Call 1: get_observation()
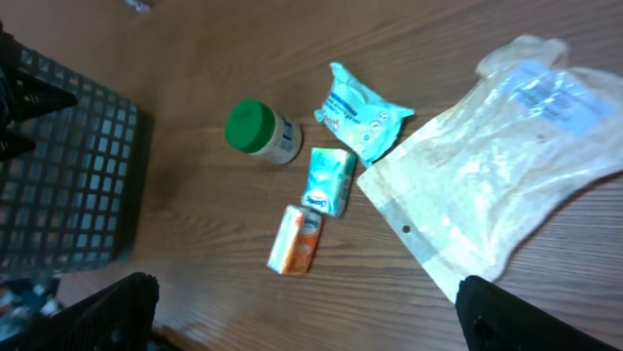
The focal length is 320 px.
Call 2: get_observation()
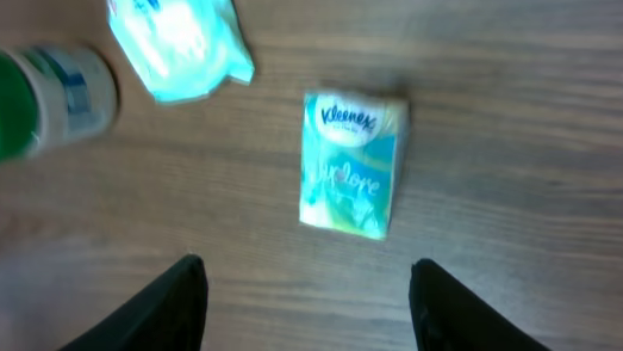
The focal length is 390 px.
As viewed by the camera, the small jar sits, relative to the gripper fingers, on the left.
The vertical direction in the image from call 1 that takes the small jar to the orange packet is down.
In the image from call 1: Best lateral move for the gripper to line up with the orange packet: left.
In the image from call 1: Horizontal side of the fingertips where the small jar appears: left
